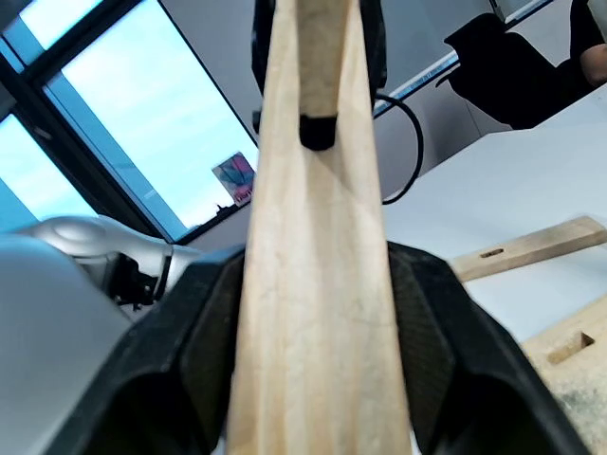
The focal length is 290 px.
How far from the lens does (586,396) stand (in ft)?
0.659

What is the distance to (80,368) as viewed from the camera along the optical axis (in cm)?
18.6

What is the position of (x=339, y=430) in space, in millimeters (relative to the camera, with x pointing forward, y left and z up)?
(64, -7, -42)

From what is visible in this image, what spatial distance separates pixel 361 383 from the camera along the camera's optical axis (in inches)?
2.59

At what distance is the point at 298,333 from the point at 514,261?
37.1cm

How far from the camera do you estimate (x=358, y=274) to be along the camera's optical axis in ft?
0.243

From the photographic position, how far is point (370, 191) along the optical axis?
82 millimetres

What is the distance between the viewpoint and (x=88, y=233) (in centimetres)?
25.6

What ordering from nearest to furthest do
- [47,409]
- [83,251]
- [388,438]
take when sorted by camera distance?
1. [388,438]
2. [47,409]
3. [83,251]

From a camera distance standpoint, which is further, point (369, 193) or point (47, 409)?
point (47, 409)

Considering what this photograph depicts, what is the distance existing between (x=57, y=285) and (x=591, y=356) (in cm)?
40.4

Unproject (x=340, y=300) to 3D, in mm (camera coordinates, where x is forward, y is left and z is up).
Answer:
(72, -9, -14)

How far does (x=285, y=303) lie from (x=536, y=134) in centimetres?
88.1

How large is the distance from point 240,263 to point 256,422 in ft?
0.123

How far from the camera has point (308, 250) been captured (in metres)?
0.077

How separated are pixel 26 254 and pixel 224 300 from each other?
0.754 feet

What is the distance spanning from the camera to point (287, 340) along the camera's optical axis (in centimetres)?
6.9

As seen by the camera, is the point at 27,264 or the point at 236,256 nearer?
the point at 236,256

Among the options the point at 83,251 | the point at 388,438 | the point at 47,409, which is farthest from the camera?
the point at 83,251

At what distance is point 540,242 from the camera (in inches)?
13.41

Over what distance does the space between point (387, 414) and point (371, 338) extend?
0.052ft

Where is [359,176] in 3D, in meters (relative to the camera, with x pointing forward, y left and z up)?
(0.083, -0.015, 0.019)
